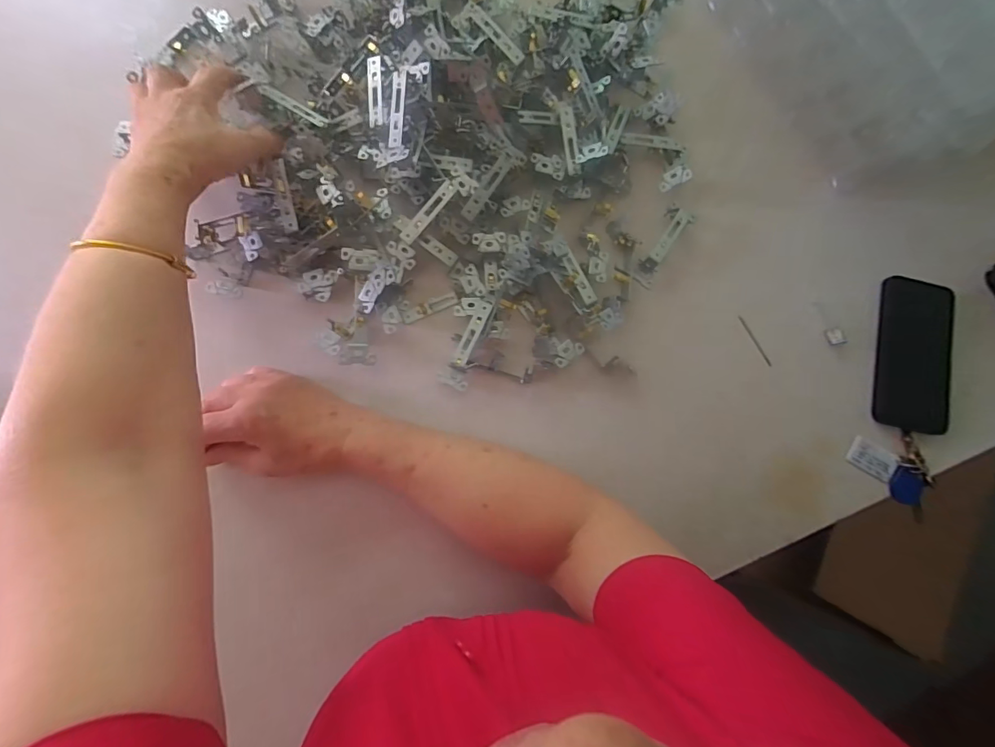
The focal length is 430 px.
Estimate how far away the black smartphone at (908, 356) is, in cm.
45.4
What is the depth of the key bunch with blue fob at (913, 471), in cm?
43.6
